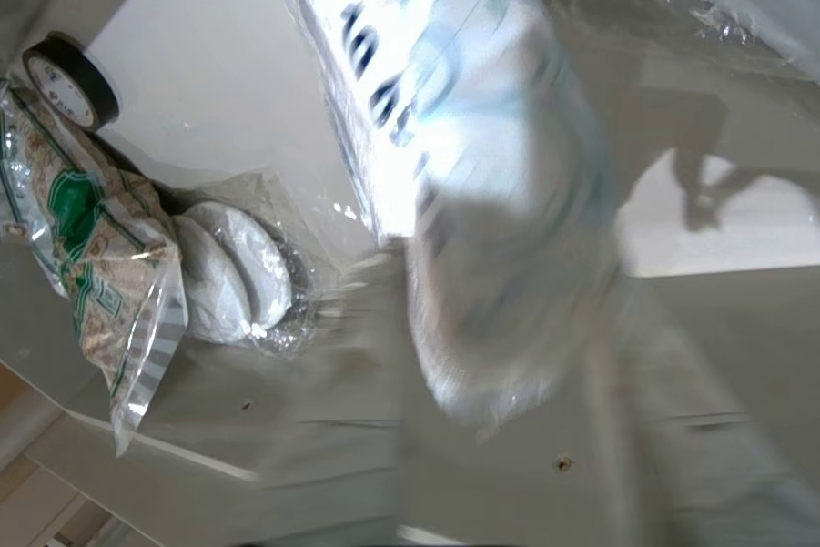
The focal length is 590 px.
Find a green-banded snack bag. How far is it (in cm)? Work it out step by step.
Position in the image: (73, 206)
Edges: (6, 79), (163, 372)
Size in the image = √((163 − 6)² + (372 − 79)²) = 332 px
True size ≈ 25.5 cm
Depth = focal length × true size / size in the image = 590 × 25.5 / 332 = 45.3 cm
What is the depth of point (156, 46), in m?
0.33
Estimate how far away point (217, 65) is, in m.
0.32
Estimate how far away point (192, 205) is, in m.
0.45
